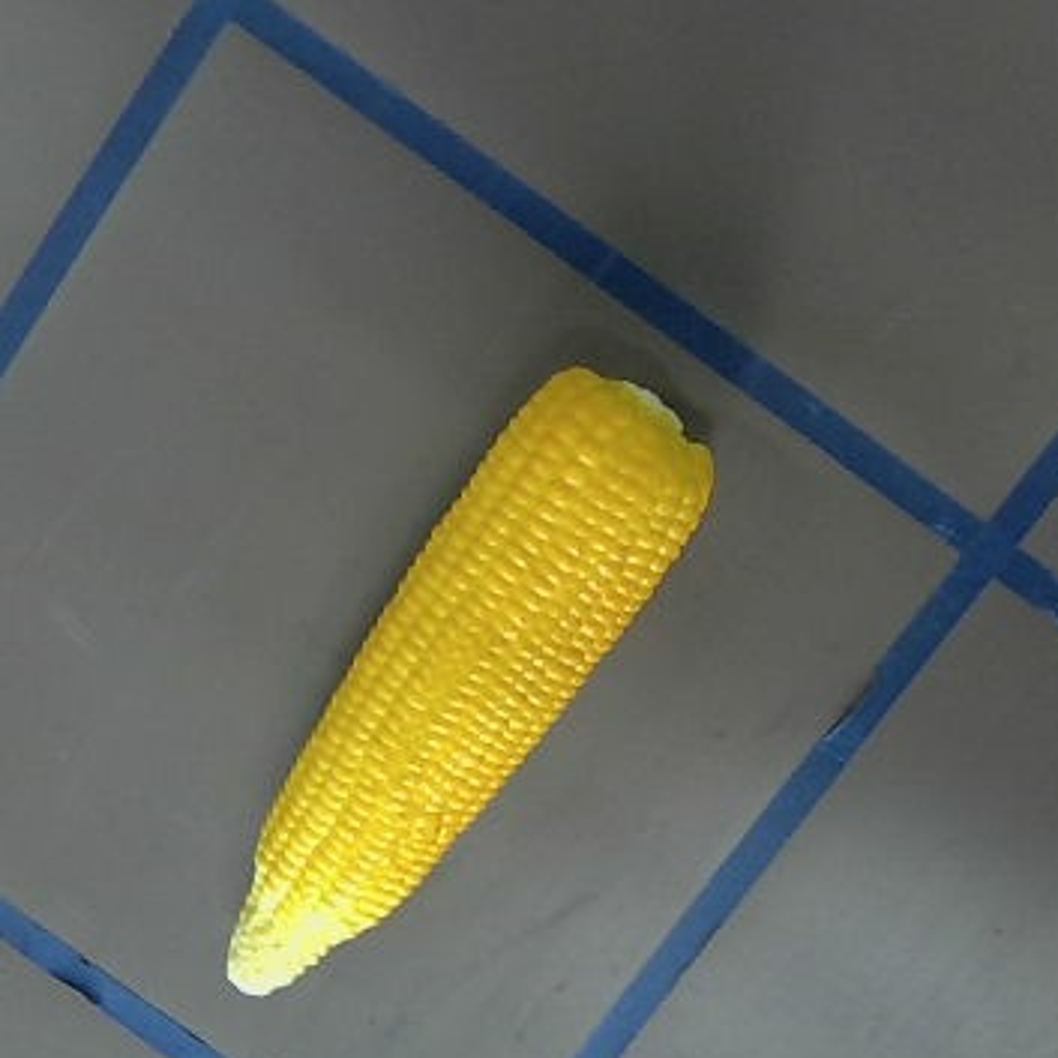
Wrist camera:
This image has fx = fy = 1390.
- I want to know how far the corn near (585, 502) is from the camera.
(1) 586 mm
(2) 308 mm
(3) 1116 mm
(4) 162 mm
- (2) 308 mm
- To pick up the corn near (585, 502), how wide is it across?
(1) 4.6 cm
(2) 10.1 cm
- (1) 4.6 cm
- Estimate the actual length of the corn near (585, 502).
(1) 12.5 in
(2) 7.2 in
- (2) 7.2 in
